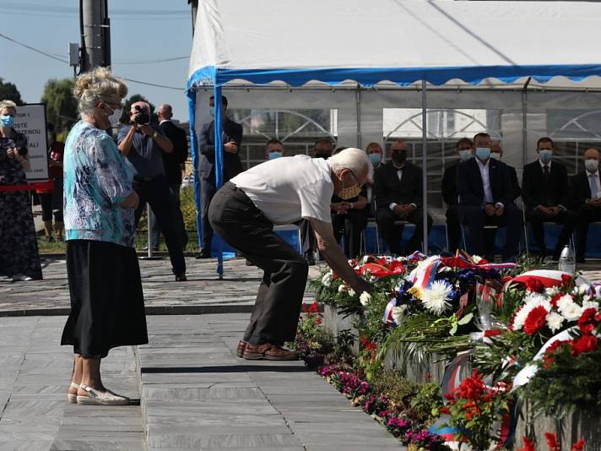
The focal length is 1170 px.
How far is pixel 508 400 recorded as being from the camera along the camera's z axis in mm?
4621

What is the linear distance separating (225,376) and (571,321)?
2.72 m

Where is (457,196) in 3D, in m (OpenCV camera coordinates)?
(2.11, -0.39, 15.76)

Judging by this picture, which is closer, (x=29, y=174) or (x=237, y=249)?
(x=237, y=249)

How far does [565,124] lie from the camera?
56.7ft

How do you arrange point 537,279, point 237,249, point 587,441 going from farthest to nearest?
point 237,249 > point 537,279 > point 587,441

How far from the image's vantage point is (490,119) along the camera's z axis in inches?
677

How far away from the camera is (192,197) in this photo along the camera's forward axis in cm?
2628

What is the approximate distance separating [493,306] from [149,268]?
1030cm

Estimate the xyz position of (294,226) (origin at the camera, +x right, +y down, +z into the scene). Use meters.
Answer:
(-0.09, 0.02, 16.16)

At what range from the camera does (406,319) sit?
253 inches

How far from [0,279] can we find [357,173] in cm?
799

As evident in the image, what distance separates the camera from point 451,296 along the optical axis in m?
6.26

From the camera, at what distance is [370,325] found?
6.87 m

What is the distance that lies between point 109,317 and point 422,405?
76.4 inches

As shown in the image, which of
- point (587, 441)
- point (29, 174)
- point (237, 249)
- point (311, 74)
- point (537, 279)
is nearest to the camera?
point (587, 441)

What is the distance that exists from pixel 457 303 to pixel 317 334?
2600mm

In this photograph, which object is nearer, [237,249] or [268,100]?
[237,249]

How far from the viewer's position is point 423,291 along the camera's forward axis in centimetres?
641

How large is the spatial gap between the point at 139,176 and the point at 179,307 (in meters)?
2.81

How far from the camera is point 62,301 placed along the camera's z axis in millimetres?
11441

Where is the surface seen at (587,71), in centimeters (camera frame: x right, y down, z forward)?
(324, -174, 1326)
